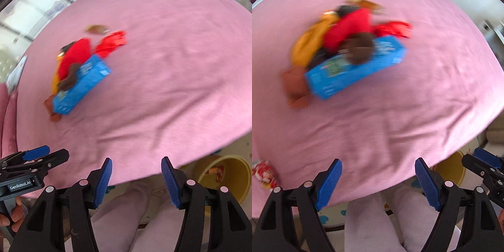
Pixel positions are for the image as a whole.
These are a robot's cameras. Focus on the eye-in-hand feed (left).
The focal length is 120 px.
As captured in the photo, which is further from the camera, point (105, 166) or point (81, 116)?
point (81, 116)

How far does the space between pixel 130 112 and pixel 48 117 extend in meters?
0.31

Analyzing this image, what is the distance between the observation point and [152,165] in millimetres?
196

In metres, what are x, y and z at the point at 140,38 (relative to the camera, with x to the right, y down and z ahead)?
(0.032, -0.226, 0.243)

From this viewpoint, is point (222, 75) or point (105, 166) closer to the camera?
point (105, 166)

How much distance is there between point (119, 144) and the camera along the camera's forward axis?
8.48 inches

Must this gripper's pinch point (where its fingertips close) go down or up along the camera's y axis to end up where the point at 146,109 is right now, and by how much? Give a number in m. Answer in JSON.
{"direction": "up", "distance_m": 0.071}

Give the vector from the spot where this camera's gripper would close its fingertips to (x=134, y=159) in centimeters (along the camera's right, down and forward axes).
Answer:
(0.3, 1.7, 7.7)

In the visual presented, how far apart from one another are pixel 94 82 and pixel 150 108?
149 mm

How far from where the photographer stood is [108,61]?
0.27 meters

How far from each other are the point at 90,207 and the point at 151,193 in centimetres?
69.7

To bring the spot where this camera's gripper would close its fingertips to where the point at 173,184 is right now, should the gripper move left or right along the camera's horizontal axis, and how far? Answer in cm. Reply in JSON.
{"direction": "right", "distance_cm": 2.3}

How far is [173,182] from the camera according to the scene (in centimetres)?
7.5

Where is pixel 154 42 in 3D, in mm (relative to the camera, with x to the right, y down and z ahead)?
(62, -198, 225)

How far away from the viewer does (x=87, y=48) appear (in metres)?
0.27

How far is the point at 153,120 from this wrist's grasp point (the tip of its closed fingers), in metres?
0.09

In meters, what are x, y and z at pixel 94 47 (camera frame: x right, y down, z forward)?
(-0.103, -0.243, 0.306)

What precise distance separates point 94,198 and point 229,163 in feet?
2.28

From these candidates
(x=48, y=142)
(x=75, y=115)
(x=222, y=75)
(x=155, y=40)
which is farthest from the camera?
(x=48, y=142)

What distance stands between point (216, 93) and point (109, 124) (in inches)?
8.15

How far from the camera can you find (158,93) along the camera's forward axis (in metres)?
0.20

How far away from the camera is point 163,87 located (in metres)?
0.20

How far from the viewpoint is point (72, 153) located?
271mm

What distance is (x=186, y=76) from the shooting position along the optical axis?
0.19m

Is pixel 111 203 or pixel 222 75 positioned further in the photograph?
pixel 111 203

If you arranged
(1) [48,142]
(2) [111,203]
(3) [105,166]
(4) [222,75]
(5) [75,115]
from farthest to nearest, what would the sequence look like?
(2) [111,203] → (1) [48,142] → (5) [75,115] → (4) [222,75] → (3) [105,166]

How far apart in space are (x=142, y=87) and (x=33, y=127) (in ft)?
1.62
